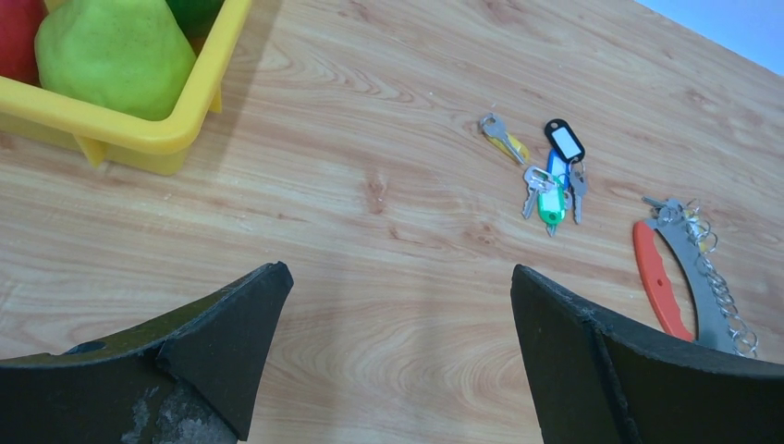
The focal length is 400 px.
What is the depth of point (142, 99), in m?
0.20
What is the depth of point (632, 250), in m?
0.36
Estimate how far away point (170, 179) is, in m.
0.24
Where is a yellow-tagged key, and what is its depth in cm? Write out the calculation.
Position in the image: (508, 143)
Endpoints: (483, 117), (525, 162)
Apparent span = sqrt((525 - 483)^2 + (162 - 117)^2) = 62 px
Real span ≈ 5.4 cm
Depth = focal length * real span / apparent span = 400 * 5.4 / 62 = 34.8 cm
